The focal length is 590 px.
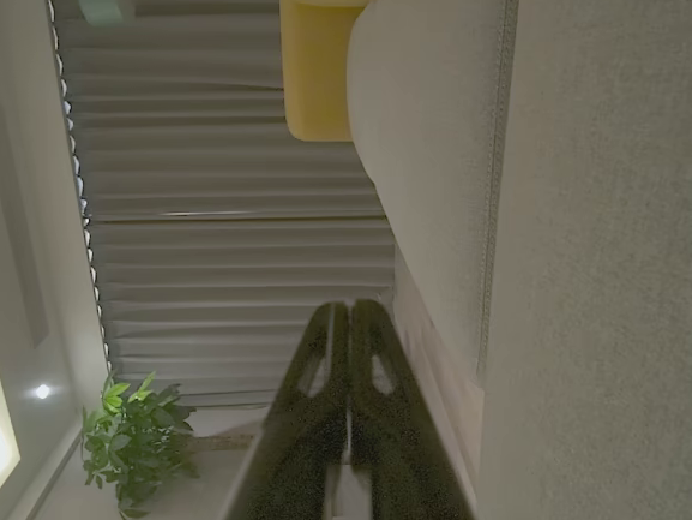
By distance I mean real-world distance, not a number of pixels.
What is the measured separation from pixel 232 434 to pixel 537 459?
3694 mm

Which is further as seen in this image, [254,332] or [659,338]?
[254,332]

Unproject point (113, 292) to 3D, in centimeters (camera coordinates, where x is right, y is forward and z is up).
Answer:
(-159.8, 404.2, -22.3)

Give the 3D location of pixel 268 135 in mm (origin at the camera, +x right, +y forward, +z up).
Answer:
(-492, 3739, 786)

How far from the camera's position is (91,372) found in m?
4.200

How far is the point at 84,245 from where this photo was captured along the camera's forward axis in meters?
3.890

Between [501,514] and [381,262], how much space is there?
3.653m

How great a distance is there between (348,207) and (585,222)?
3659mm

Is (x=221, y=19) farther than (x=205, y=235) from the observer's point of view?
No

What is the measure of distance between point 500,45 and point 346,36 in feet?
7.550

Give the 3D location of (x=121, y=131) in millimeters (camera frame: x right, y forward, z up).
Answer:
(-1404, 3703, 804)

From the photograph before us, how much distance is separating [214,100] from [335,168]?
858 millimetres

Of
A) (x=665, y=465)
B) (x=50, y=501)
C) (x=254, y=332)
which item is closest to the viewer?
(x=665, y=465)

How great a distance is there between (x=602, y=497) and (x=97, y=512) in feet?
12.328

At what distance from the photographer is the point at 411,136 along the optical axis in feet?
2.782

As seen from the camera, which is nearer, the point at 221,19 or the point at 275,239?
the point at 221,19

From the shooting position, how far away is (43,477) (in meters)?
3.627

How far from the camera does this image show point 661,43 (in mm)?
203

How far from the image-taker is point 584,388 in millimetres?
258

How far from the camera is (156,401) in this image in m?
3.490

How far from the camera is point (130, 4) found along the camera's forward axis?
3015mm

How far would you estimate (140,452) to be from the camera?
3.400 m

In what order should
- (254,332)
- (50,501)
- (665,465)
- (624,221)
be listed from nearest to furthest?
(665,465) < (624,221) < (50,501) < (254,332)
